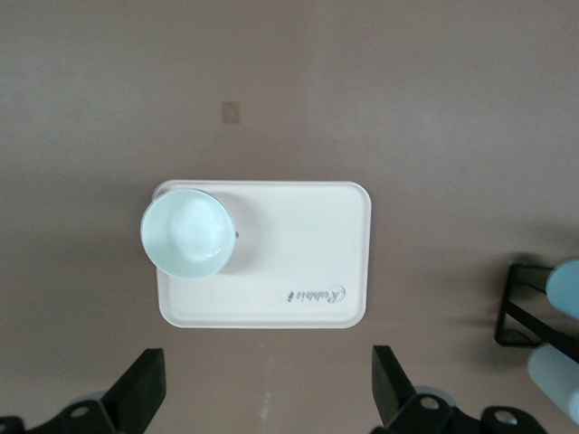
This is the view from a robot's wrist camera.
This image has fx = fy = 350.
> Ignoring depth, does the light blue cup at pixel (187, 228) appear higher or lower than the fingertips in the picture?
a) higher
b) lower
a
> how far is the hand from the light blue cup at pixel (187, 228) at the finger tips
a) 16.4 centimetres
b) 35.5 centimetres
b
